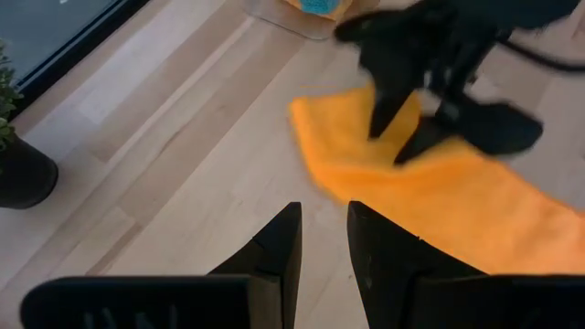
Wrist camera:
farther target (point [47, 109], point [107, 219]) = point [47, 109]
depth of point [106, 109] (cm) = 37.3
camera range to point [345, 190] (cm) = 31.6
